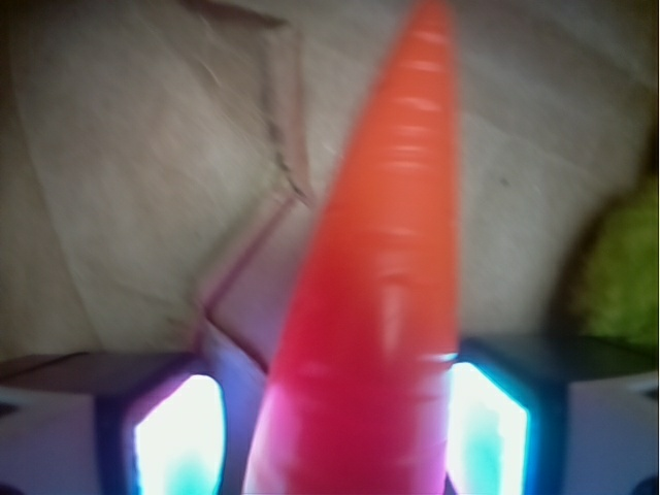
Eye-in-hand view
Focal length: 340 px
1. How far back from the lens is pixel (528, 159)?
2.7 inches from the camera.
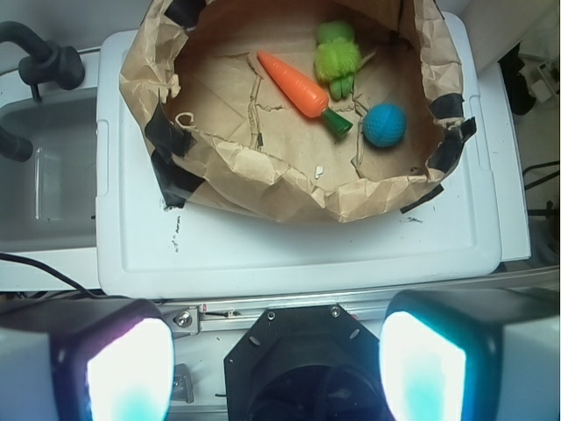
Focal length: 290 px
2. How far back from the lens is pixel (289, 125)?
11.5 inches from the camera.
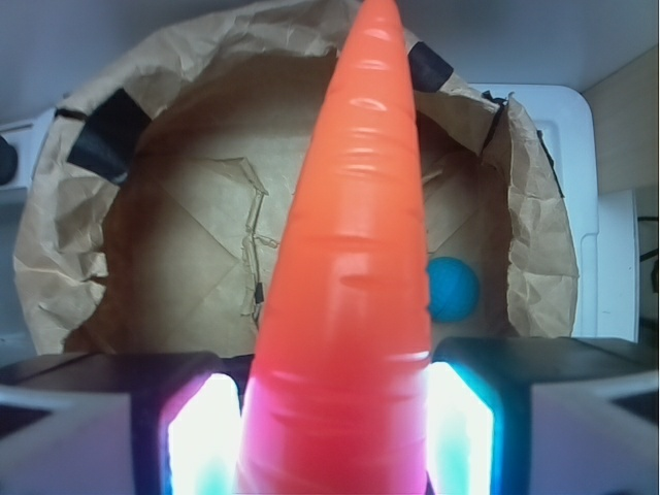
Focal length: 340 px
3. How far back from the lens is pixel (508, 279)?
5.7 inches from the camera.
